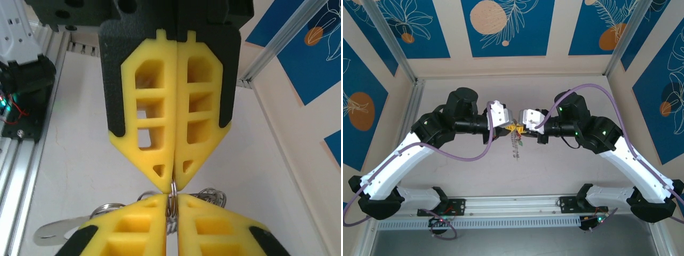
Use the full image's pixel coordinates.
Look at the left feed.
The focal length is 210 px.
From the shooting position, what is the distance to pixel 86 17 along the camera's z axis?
8.5 cm

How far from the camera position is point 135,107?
0.242 ft

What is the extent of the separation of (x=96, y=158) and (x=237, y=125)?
0.466 metres

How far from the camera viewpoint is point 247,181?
1.945 ft

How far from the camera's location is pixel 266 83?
0.853 m

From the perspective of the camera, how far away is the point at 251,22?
0.727 metres

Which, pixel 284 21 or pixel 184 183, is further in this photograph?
pixel 284 21

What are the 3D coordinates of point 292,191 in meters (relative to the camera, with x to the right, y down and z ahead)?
(0.376, 0.195, 0.635)

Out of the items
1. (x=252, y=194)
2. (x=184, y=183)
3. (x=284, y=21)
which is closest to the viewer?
(x=184, y=183)

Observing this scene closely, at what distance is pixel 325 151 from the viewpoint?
0.614 metres

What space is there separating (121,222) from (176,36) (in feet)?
0.212

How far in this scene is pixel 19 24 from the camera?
33.8 centimetres

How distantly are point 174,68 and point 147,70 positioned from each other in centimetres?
1.0

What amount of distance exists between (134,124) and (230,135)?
63.1cm

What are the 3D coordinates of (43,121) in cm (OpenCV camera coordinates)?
(-28.7, -1.5, 47.2)

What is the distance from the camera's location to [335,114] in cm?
59.8

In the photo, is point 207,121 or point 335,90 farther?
point 335,90

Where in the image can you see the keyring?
[173, 187]
